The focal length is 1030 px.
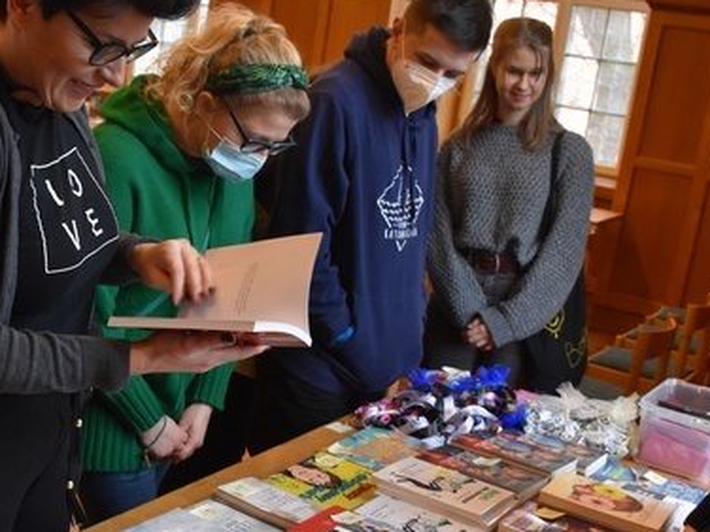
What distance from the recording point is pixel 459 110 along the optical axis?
7662mm

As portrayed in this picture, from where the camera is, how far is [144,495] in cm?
195

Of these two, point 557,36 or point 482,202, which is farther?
point 557,36

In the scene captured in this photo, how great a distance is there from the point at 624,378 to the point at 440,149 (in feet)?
4.99

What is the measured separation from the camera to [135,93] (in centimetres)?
197

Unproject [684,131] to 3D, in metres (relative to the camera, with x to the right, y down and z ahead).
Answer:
(1.99, -0.82, 6.67)

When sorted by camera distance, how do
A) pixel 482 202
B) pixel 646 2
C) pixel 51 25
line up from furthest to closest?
pixel 646 2 > pixel 482 202 > pixel 51 25

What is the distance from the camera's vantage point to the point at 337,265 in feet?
7.98

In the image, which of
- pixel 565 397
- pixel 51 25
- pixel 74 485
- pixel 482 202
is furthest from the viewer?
pixel 482 202

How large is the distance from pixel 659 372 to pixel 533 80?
113 cm

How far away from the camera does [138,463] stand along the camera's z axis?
1.90 m

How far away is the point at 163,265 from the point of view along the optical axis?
156 centimetres

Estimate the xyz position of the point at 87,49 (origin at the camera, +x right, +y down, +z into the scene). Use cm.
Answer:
(-34, -28, 131)

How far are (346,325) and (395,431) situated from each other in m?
0.31

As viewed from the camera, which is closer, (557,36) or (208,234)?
(208,234)

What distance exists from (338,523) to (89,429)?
0.53m

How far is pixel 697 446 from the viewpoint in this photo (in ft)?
7.33

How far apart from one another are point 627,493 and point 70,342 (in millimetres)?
1153

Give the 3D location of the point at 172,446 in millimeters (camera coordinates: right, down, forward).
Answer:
(-349, 346, 1939)

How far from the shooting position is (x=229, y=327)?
1.34 meters

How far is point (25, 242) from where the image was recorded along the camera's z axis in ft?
4.37

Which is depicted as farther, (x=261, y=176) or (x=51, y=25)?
(x=261, y=176)

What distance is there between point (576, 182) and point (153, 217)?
56.1 inches
